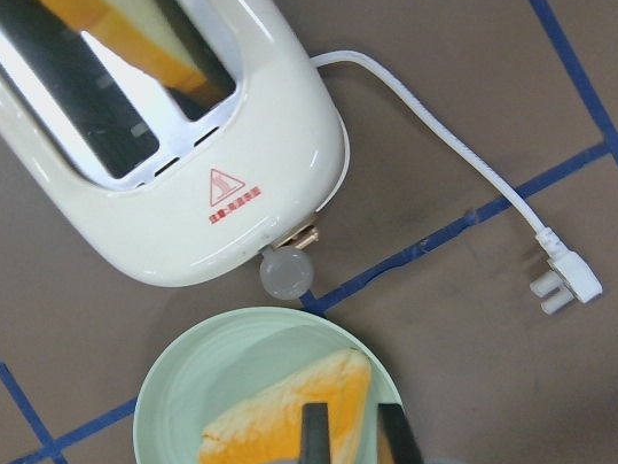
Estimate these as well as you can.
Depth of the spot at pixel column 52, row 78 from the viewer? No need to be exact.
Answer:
0.24 m, roughly.
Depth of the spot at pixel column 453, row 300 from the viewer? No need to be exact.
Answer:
0.38 m, roughly.
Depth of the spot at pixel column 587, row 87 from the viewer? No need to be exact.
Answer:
0.36 m, roughly.
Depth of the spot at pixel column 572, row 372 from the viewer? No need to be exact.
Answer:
0.38 m, roughly.
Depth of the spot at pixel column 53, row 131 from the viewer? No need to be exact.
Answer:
0.23 m, roughly.
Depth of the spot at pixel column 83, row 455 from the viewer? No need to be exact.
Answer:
0.41 m, roughly.
